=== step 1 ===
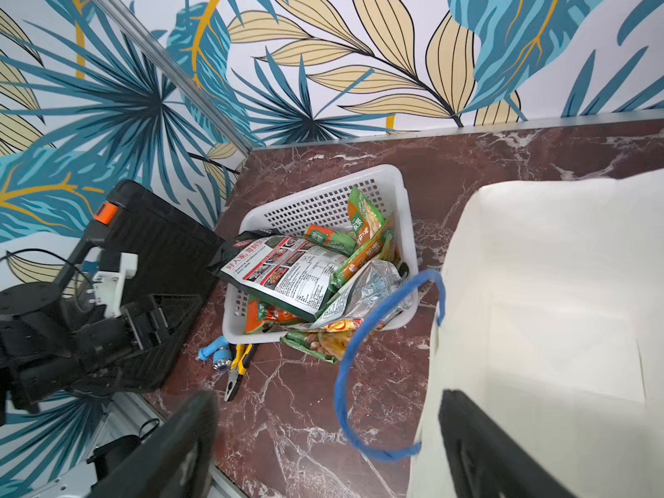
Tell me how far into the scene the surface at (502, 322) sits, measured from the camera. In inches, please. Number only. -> 16.0
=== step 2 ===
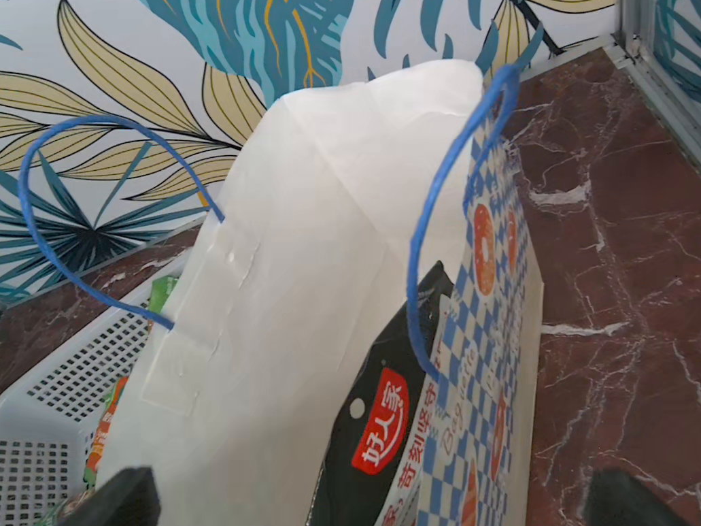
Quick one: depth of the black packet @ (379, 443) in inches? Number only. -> 9.4
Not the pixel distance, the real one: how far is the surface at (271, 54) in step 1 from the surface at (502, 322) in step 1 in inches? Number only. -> 25.6
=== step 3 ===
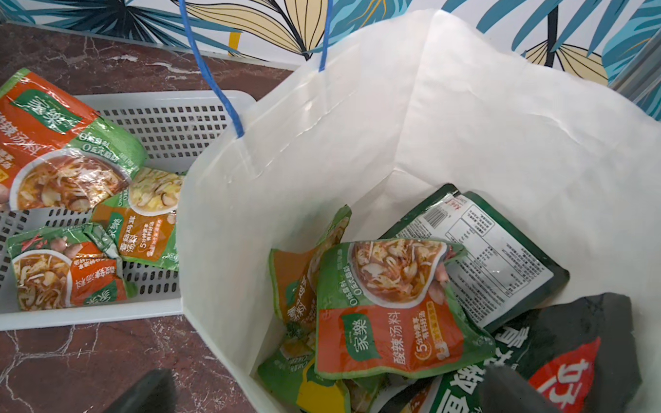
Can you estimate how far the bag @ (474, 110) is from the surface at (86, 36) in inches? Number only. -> 28.8
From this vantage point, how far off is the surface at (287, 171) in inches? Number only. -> 10.3
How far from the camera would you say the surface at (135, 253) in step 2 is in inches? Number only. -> 32.1
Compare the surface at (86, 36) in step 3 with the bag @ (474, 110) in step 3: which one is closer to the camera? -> bag @ (474, 110) in step 3
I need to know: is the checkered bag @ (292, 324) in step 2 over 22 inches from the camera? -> No.
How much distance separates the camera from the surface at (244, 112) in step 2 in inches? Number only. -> 25.9
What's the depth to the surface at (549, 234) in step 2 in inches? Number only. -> 19.5
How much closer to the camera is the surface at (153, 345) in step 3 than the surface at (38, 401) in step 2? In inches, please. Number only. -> 9.2
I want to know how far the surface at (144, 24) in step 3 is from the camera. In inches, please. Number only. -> 24.3
